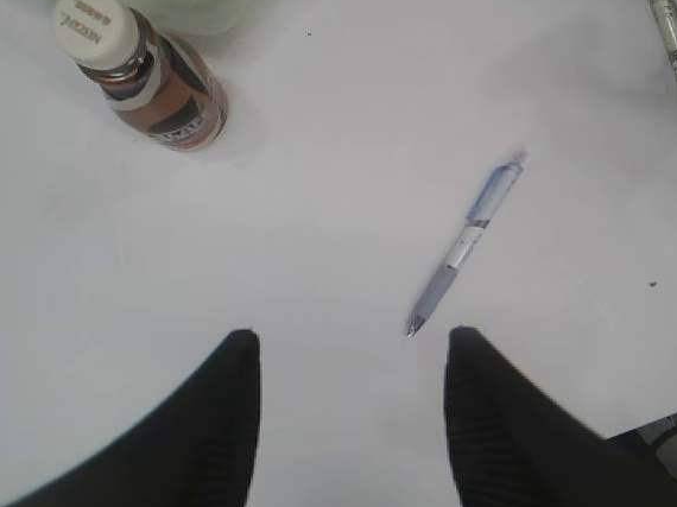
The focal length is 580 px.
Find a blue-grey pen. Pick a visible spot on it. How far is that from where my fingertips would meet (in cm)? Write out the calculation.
Where the fingertips would meet: pixel (353, 371), depth ≈ 12.0 cm
Blue-grey pen: pixel (505, 176), depth ≈ 39.9 cm
Forward = object depth - fingertip depth = 39.9 - 12.0 = 27.9 cm
Right of the fingertips ≈ 10.9 cm
Down from the fingertips ≈ -6.0 cm
Total distance = √(forward² + right² + down²) = √(27.9² + 10.9² + (-6.0)²) = 30.5 cm
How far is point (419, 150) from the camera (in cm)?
40.8
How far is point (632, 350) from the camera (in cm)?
40.3
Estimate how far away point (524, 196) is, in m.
0.407
